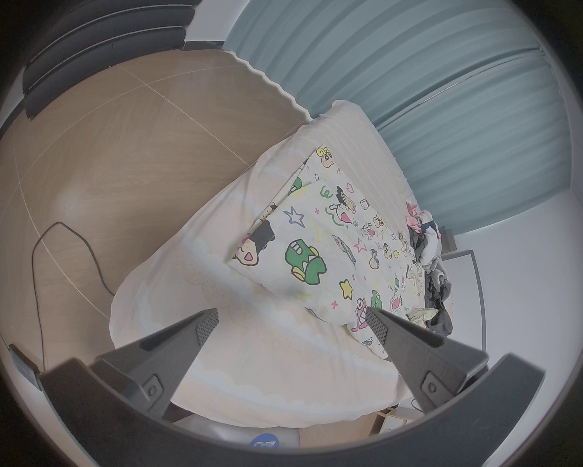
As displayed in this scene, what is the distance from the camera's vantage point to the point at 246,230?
0.518 feet

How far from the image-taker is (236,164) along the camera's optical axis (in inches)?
26.16

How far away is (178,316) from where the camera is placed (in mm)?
99

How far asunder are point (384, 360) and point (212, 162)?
83.7 cm

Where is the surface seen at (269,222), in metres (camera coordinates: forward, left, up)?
(0.156, 0.021, 0.011)

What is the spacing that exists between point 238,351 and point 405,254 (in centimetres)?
49.6

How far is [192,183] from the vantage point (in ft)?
1.709

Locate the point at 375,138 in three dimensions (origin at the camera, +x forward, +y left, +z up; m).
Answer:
(0.762, -0.489, 0.550)

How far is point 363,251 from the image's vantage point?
0.246 metres

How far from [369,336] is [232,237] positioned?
9.13 inches

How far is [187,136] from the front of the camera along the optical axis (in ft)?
1.791

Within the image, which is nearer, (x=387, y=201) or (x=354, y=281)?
(x=354, y=281)

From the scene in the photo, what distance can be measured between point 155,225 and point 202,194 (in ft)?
0.657

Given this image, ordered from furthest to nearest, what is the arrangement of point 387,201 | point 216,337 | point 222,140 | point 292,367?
point 222,140 → point 387,201 → point 292,367 → point 216,337

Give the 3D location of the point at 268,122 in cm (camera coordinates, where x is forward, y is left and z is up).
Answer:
(89.8, 14.7, 72.7)

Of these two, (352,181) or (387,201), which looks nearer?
(352,181)

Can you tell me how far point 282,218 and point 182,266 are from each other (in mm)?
108

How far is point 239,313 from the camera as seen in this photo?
4.70 inches

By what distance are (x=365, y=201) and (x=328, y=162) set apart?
0.412 feet

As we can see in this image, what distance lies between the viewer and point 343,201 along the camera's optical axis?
0.277 metres

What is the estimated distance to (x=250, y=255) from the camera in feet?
0.441

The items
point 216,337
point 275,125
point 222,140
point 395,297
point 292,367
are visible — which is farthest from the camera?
point 275,125

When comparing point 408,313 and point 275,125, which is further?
point 275,125
